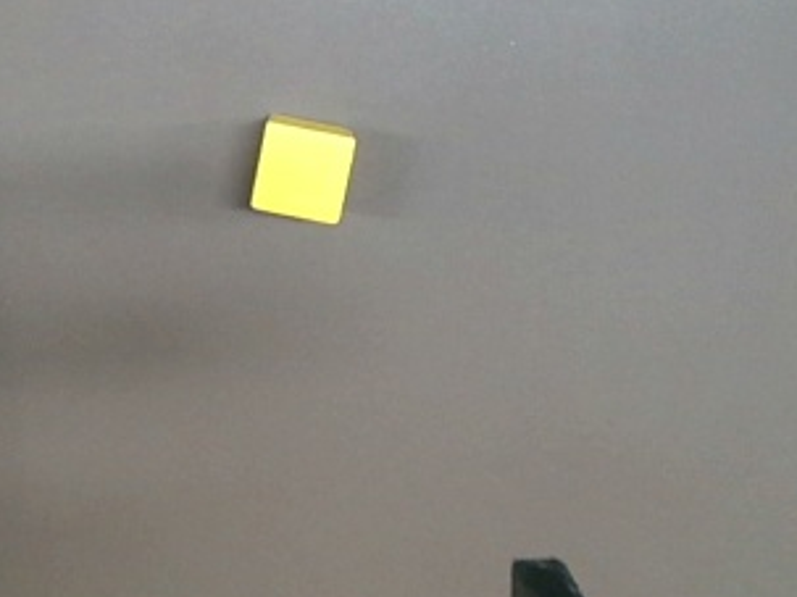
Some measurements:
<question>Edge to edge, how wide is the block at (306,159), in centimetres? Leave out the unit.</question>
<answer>5.1</answer>
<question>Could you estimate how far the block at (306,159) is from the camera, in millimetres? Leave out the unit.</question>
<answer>564</answer>
